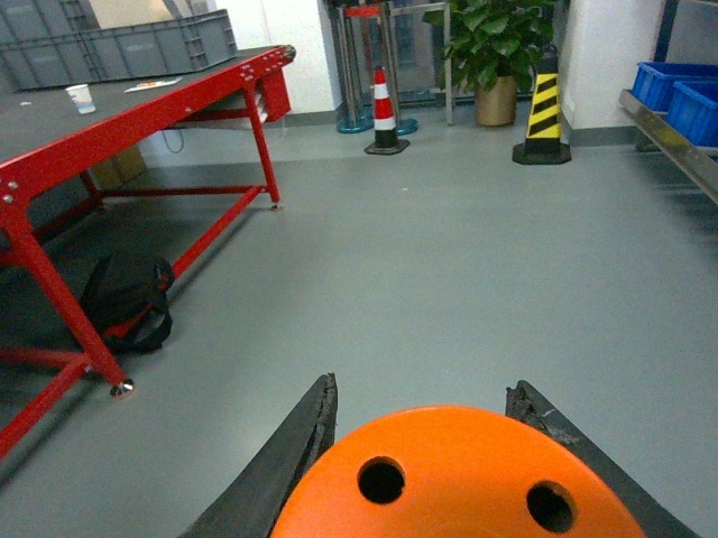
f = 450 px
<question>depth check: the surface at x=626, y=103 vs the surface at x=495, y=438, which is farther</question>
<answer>surface at x=626, y=103</answer>
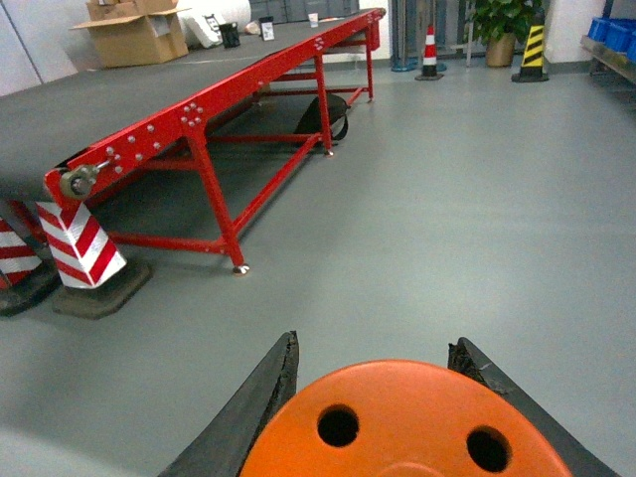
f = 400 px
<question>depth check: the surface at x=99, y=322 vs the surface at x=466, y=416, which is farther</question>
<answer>surface at x=99, y=322</answer>
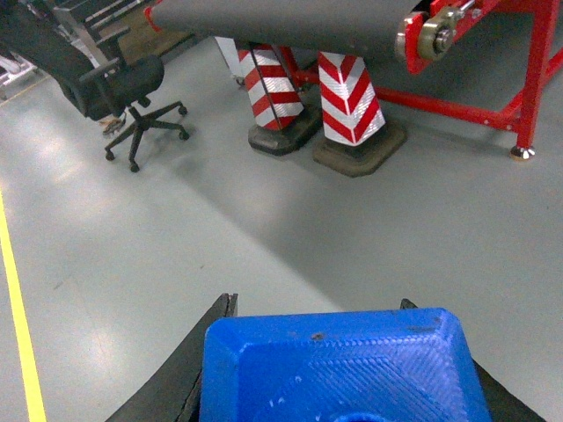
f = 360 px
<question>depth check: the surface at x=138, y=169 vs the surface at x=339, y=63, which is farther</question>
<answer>surface at x=138, y=169</answer>
